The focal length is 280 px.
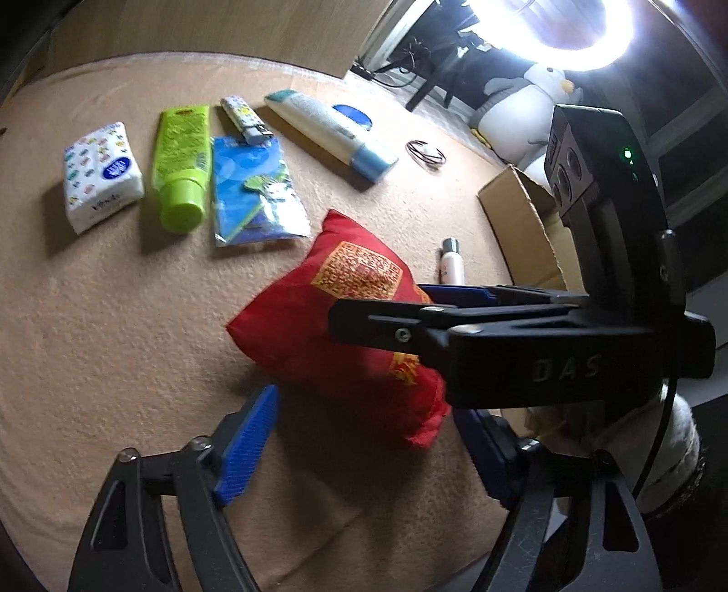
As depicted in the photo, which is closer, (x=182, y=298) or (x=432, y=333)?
(x=432, y=333)

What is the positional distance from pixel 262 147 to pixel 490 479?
245 millimetres

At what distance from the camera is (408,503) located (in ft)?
0.472

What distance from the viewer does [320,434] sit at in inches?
5.45

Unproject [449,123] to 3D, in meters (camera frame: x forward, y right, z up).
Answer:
(0.421, 0.157, 0.349)

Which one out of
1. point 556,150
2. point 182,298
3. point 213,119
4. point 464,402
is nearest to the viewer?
point 464,402

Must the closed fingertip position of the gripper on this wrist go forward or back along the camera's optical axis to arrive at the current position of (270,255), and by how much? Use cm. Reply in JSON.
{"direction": "forward", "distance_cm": 3.2}

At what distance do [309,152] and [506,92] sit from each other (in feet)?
1.587

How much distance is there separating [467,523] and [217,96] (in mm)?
435

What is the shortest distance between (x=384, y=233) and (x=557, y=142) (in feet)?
0.481

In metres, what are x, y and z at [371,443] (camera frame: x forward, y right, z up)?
(0.149, 0.003, -0.077)

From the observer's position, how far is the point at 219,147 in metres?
0.165

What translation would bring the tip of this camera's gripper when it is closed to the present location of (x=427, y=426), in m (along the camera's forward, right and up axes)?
(-0.006, 0.030, -0.021)

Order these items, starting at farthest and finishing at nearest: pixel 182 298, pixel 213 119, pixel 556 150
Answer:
1. pixel 213 119
2. pixel 182 298
3. pixel 556 150

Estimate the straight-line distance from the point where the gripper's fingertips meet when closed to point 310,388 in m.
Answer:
0.033

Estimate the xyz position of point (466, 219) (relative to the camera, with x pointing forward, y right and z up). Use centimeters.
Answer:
(28.9, 11.3, 10.2)

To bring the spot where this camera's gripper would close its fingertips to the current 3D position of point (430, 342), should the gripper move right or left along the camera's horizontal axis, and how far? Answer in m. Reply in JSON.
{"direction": "right", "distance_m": 0.018}

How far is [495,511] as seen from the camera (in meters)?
0.171

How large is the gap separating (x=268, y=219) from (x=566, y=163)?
16.7cm

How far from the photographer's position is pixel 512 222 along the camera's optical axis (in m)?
0.283

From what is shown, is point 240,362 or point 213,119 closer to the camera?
point 240,362

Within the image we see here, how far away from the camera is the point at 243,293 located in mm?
146

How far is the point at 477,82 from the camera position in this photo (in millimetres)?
416

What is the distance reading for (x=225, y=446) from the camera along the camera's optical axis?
0.071 meters

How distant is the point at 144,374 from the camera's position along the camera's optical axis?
0.343ft

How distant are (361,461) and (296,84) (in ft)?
1.247

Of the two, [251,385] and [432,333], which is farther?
[251,385]
